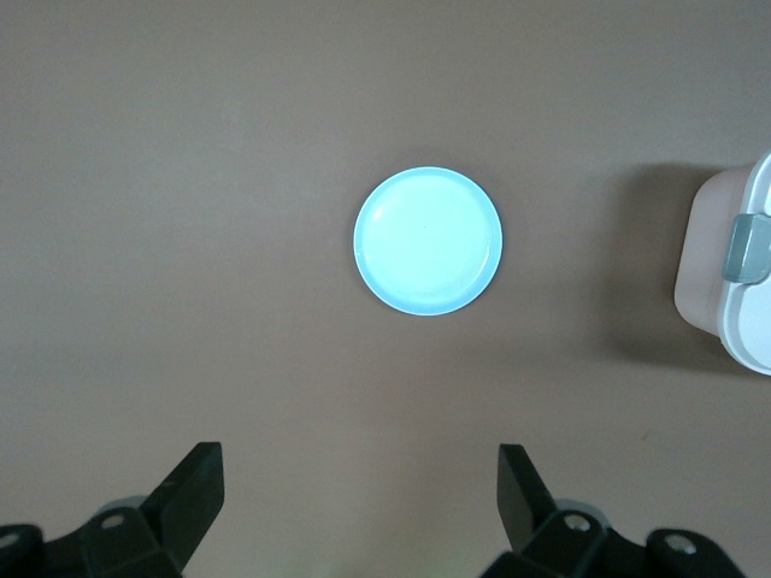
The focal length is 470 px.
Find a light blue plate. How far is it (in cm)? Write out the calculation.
Location: (427, 234)
Edges: (354, 241), (501, 241)
Span in the image = 501 − 354 = 147 px
Physical span ≈ 18.4 cm
Distance from the camera = focal length × physical span / span in the image = 470 × 18.4 / 147 = 58.8 cm
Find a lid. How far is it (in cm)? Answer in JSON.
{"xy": [745, 312], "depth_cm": 44.6}
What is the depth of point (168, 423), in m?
0.657
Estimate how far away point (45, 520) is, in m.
0.689
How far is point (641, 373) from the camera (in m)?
0.615
